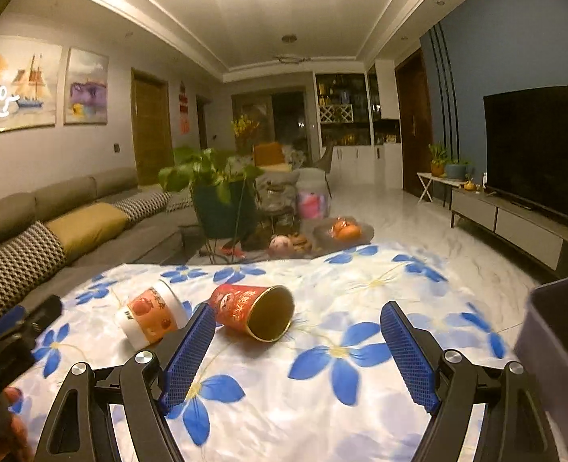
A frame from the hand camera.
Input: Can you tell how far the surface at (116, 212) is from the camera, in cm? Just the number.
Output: 152.9
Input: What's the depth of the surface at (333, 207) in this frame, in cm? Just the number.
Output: 320.4
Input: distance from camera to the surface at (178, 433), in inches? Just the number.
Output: 5.7
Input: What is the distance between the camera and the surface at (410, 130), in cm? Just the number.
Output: 352.9
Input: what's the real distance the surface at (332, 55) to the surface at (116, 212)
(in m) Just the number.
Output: 4.447
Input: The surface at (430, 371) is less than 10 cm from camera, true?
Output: Yes
